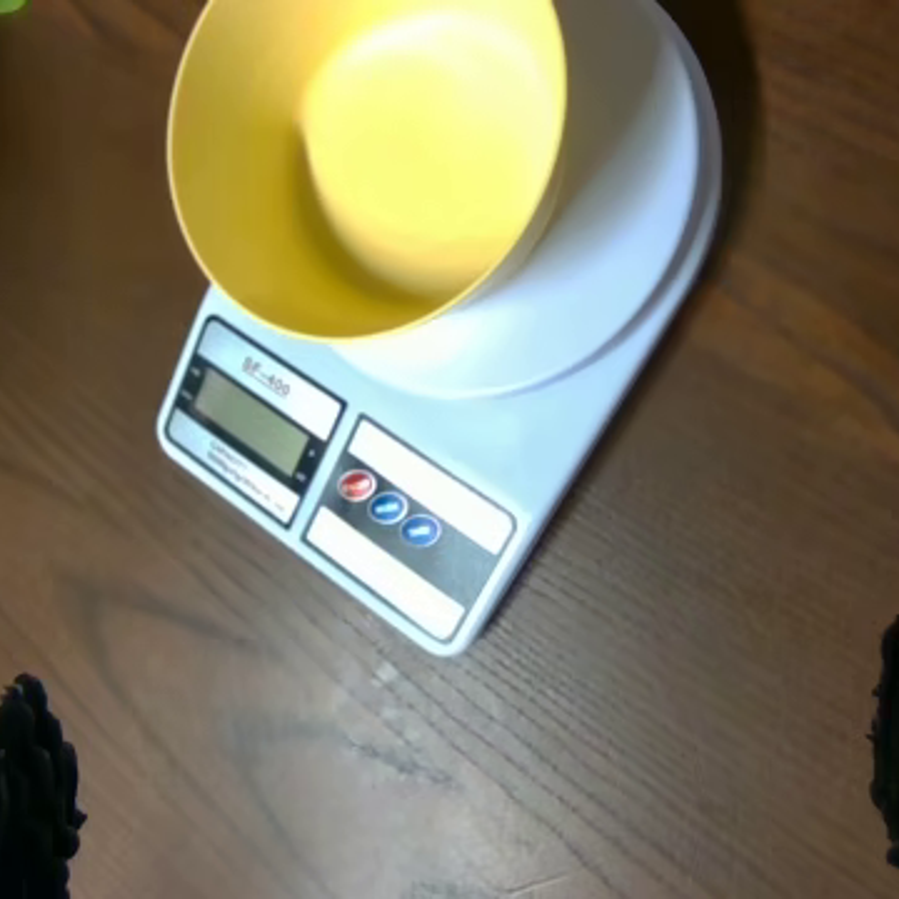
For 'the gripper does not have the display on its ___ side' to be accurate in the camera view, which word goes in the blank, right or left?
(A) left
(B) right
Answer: (B)
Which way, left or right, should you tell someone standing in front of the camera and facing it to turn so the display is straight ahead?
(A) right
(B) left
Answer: (A)
